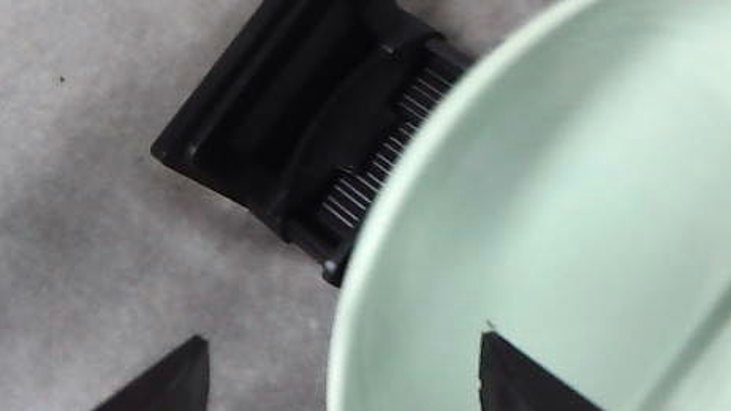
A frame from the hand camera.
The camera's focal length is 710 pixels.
Should the TCP slide left or right to align with the green plate located at x=581, y=206?
a. right
b. left
Answer: a. right
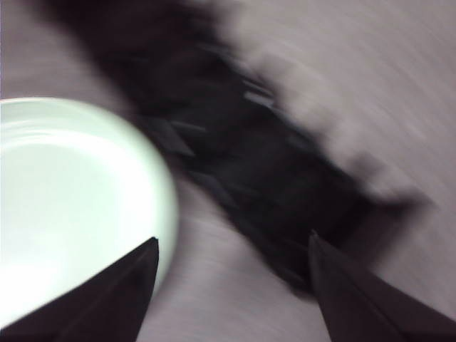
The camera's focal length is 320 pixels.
Should the TCP slide left or right to align with the green plate located at x=72, y=200?
a. right
b. left
Answer: b. left
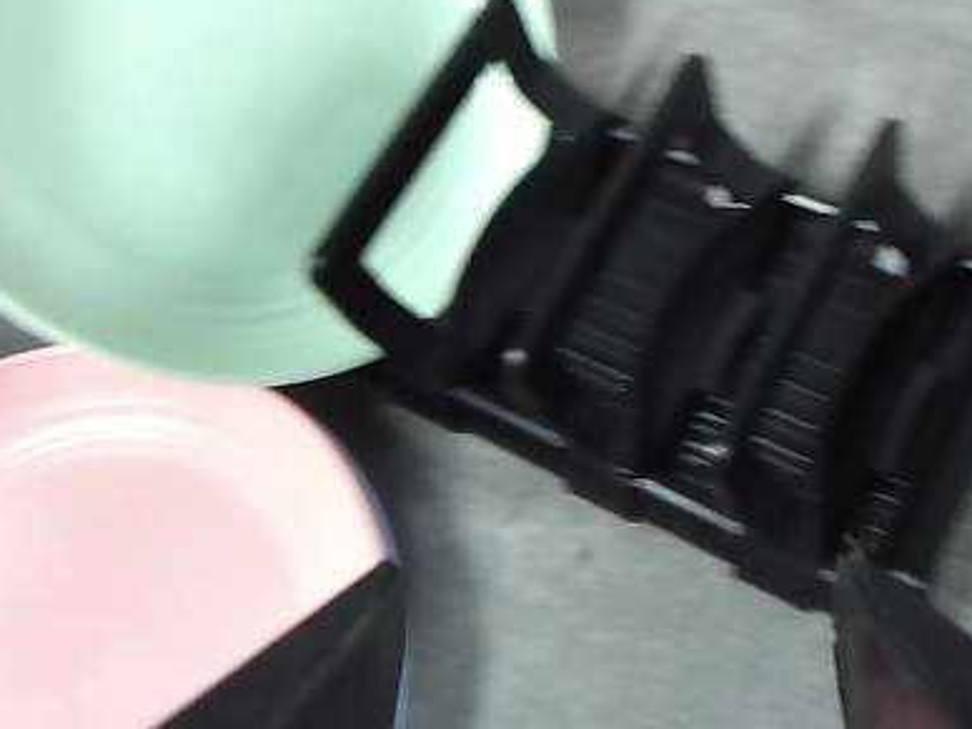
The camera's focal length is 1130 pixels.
Should the TCP slide left or right to align with the pink plate located at x=43, y=602?
a. right
b. left
Answer: b. left
